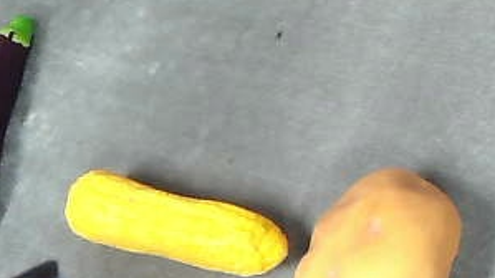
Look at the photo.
If I flick the yellow corn cob sideways toward whichever left-or-right border of the image is closest, does it go left or right?
left
In a per-half count of items, which half's total, right or left, does the yellow corn cob not add to?
right
